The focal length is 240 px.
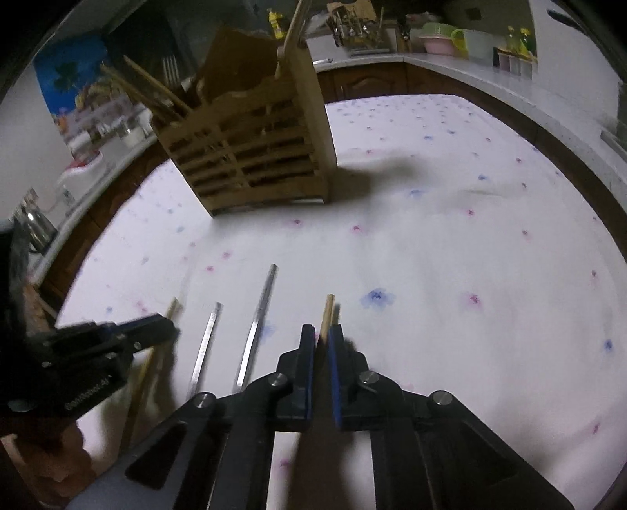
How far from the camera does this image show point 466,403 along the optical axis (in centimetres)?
8.8

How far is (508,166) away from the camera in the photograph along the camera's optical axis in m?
0.177

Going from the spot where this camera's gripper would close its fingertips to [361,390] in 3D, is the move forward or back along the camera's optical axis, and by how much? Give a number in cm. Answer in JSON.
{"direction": "back", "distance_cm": 5.2}

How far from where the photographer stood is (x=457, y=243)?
0.145 meters

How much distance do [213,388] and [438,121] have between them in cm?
40.6

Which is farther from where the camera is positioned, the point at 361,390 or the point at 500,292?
the point at 500,292

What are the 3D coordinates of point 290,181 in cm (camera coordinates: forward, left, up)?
(19.8, 2.4, 7.6)

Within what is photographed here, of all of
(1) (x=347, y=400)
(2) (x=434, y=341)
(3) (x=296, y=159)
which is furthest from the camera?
(3) (x=296, y=159)

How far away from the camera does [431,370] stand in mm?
105

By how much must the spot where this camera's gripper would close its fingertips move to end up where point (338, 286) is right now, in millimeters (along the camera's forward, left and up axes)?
(22, -11, 26)

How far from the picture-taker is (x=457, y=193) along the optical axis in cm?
17.3

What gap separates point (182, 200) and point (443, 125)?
15.48 inches

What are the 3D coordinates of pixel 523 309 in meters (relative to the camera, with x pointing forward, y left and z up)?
(0.104, -0.123, -0.024)

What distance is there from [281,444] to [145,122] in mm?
1935

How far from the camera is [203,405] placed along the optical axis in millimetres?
64

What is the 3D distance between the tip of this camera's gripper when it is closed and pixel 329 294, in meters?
0.028

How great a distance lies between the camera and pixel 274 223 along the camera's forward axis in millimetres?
209

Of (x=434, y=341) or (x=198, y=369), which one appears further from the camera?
(x=198, y=369)

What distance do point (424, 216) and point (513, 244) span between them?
0.241 feet

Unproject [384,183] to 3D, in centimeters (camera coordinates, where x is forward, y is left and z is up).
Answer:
(20.4, -6.0, 7.9)

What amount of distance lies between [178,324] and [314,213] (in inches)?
5.74

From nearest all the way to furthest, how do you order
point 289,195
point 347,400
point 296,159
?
point 347,400 < point 296,159 < point 289,195

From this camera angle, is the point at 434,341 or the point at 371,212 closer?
the point at 434,341

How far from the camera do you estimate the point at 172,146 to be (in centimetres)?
17.6

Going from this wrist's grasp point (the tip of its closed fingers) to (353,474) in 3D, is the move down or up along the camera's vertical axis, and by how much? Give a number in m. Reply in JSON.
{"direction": "down", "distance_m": 0.060}

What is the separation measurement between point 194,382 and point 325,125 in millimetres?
230

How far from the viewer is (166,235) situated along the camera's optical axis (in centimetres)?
25.7
